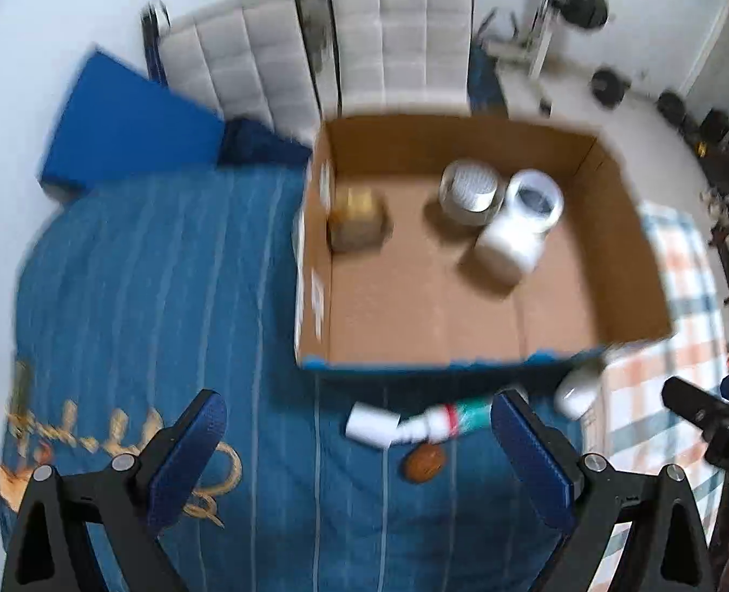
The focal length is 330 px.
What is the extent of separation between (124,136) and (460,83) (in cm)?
80.5

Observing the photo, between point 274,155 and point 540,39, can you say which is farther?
point 540,39

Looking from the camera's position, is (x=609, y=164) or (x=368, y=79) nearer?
(x=609, y=164)

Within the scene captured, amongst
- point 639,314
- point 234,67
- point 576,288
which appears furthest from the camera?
point 234,67

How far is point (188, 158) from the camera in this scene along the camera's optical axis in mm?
563

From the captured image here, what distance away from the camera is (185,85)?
0.575 m

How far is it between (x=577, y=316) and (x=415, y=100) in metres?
0.752

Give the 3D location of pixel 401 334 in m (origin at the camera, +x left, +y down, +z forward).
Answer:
(-0.033, 0.034, 0.297)

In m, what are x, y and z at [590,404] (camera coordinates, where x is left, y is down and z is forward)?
(-0.204, 0.100, 0.240)

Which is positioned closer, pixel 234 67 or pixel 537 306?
pixel 537 306

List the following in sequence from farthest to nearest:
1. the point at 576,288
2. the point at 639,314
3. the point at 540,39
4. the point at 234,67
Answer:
the point at 540,39
the point at 234,67
the point at 576,288
the point at 639,314

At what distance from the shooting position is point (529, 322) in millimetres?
299

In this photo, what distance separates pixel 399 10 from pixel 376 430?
84.1cm

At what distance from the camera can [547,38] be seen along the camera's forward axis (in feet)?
3.414

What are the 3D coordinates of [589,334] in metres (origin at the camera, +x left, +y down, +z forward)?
(-0.236, 0.042, 0.292)

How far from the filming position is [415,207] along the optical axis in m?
0.352

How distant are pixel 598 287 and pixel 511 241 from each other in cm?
12.6

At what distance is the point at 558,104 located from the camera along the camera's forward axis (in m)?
1.294

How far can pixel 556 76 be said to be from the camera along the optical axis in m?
1.382

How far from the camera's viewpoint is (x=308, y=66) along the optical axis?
60.8cm

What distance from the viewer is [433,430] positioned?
0.778ft

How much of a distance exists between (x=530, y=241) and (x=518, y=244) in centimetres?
1.3

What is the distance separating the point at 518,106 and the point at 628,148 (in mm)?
683
